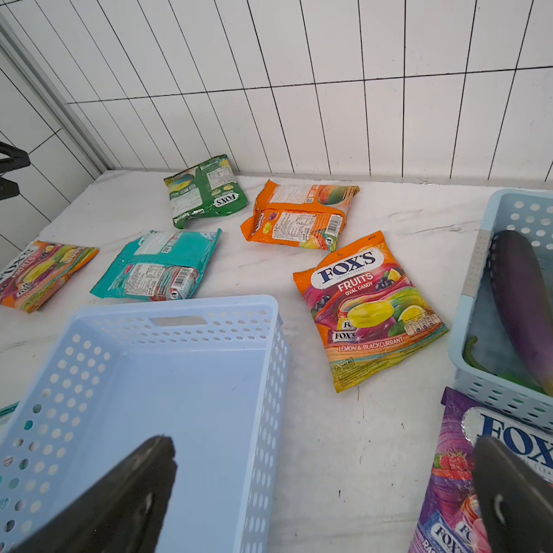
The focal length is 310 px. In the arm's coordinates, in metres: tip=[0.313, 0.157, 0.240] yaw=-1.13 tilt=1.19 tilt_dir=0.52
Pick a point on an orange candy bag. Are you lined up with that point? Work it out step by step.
Orange candy bag: pixel (300, 214)
Spot straight below the gripper: (372, 525)
Error right in the picture ≈ -0.073 m
Error up in the picture ≈ 0.356 m
Picture right, in the arm's axes = (cos(yaw), sin(yaw)) = (cos(-1.13), sin(-1.13)) = (0.427, -0.904)
Picture up, in the arm's axes = (-sin(yaw), cos(yaw)) = (0.904, 0.427)
Move = error right × picture right + error up × picture up = -0.073 × (0.427, -0.904) + 0.356 × (0.904, 0.427) = (0.291, 0.218) m
Target = tip + move = (0.313, 0.157) + (0.291, 0.218) = (0.604, 0.375) m
Distance to move = √(0.291² + 0.218²) = 0.364 m
Lined up (within 0.02 m)? 0.364 ≥ 0.02, so no
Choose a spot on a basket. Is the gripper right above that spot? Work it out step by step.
Basket: pixel (177, 369)
Spot straight below the gripper: (372, 525)
Error right in the picture ≈ -0.225 m
Error up in the picture ≈ 0.145 m
Picture right, in the arm's axes = (cos(yaw), sin(yaw)) = (cos(-1.13), sin(-1.13)) = (0.427, -0.904)
Picture up, in the arm's axes = (-sin(yaw), cos(yaw)) = (0.904, 0.427)
Move = error right × picture right + error up × picture up = -0.225 × (0.427, -0.904) + 0.145 × (0.904, 0.427) = (0.035, 0.265) m
Target = tip + move = (0.313, 0.157) + (0.035, 0.265) = (0.348, 0.422) m
Distance to move = √(0.035² + 0.265²) = 0.267 m
Lined up (within 0.02 m)? 0.267 ≥ 0.02, so no
